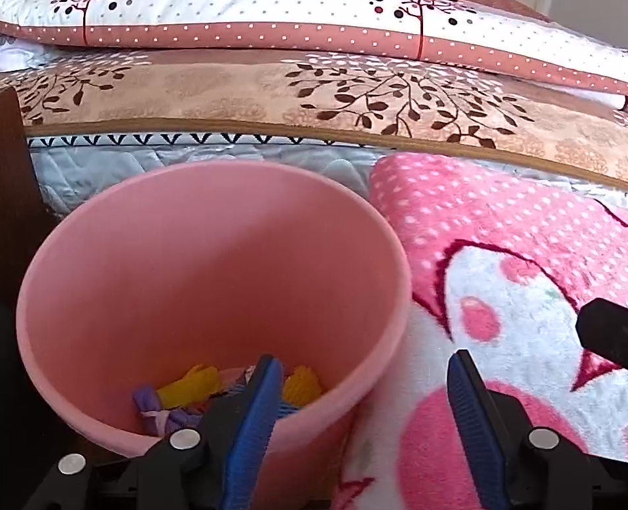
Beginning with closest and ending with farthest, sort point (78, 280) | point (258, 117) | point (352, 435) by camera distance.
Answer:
1. point (352, 435)
2. point (78, 280)
3. point (258, 117)

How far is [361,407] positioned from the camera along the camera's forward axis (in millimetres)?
189

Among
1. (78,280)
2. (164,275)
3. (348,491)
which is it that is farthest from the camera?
(164,275)

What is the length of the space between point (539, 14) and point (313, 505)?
5.762 ft

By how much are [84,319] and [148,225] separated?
3.35 inches

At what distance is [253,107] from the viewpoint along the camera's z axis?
0.467m

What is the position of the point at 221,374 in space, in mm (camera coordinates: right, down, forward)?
(-94, 117, 381)

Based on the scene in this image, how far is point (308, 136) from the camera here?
0.467 meters

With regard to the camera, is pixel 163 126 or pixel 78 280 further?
pixel 163 126

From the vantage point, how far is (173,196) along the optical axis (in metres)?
0.286

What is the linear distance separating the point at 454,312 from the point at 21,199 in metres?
0.541

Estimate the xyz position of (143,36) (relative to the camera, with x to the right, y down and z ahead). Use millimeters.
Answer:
(-313, -381, 592)

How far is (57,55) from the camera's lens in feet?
2.046

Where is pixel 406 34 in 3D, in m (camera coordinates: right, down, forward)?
(0.147, -0.376, 0.599)

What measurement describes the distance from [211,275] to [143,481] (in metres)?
0.262

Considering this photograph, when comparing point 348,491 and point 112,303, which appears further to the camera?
point 112,303

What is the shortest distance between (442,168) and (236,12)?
1.582ft

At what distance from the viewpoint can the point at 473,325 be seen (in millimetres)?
223

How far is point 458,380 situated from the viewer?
10.6cm

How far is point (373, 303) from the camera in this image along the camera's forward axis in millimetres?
226

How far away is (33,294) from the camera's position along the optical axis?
184mm

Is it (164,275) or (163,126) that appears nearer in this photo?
(164,275)

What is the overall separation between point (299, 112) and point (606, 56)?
0.658 metres
